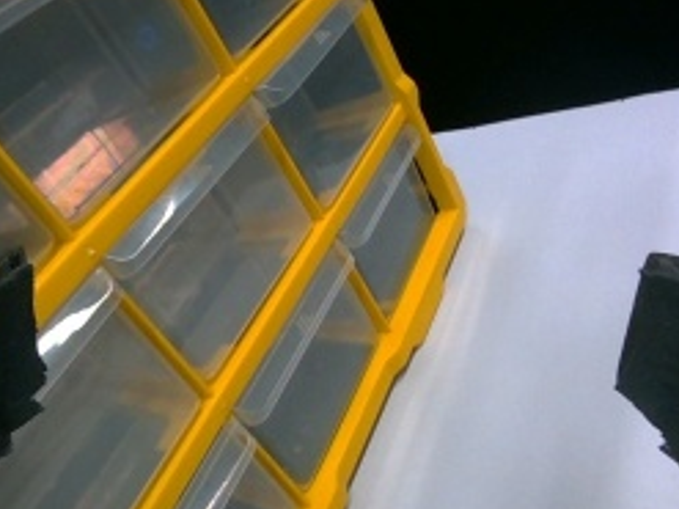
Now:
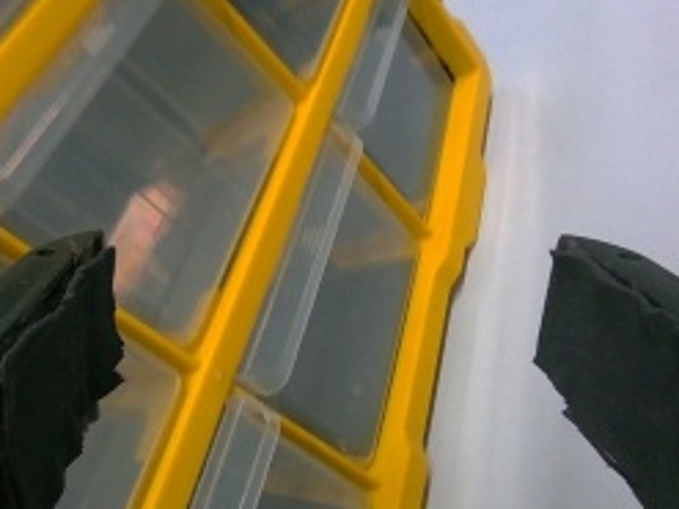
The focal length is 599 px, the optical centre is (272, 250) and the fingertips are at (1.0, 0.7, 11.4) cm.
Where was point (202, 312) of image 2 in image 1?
[221, 358]
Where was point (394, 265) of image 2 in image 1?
[357, 347]
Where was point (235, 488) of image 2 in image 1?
[214, 488]
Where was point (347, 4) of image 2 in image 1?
[366, 153]
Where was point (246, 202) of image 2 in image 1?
[265, 285]
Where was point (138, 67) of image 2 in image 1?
[219, 187]
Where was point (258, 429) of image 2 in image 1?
[239, 449]
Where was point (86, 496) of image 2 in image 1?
[125, 468]
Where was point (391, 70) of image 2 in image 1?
[389, 205]
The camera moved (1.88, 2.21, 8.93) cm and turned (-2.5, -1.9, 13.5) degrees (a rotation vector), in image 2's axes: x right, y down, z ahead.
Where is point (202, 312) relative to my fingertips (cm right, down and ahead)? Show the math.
Same point in image 1: (221, 358)
Lens distortion: small
With the camera's turn undone = (221, 358) rotated by (2.5, 1.9, -13.5) degrees = (264, 338)
Parallax in x = 264 − 202 = 62 px
Pixels from centre = 264 − 272 = -8 px
Depth = (focal length × move right − pixels from centre × move ahead) / parallax = (599 × 1.88 − (-8) × 8.93) / 62 = (1126.12 − (-71.44)) / 62 = 1197.56 / 62 = 19.3 cm
Right of the camera = (x − centre x) × depth / focal length = (202 − 272) × 19.3 / 599 = -2.3 cm
Down from the camera = (y − centre y) × depth / focal length = (312 − 250) × 19.3 / 599 = 2.0 cm
From the fingertips = (right, down, depth) − fingertips = (-2.3, 2.0, 19.3) − (1.0, 0.7, 11.4) = (-3.3, 1.3, 7.9) cm
If I closed now, would that point be between the fingertips? no
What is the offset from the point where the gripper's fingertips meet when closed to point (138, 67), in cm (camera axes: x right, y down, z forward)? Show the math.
Same point in image 1: (219, 187)
Lens distortion: small
With the camera's turn undone = (219, 187) rotated by (2.5, 1.9, -13.5) degrees = (222, 173)
Parallax in y = 173 − 67 = 106 px
Pixels from centre = 173 − 250 = -77 px
Depth = (focal length × move down − pixels from centre × move ahead) / parallax = (599 × 2.21 − (-77) × 8.93) / 106 = (1323.79 − (-687.61)) / 106 = 2011.4 / 106 = 19.0 cm
Right of the camera = (x − centre x) × depth / focal length = (138 − 272) × 19.0 / 599 = -4.3 cm
Down from the camera = (y − centre y) × depth / focal length = (67 − 250) × 19.0 / 599 = -5.8 cm
From the fingertips = (right, down, depth) − fingertips = (-4.3, -5.8, 19.0) − (1.0, 0.7, 11.4) = (-5.3, -6.5, 7.6) cm
If I closed now, would that point be between the fingertips? no
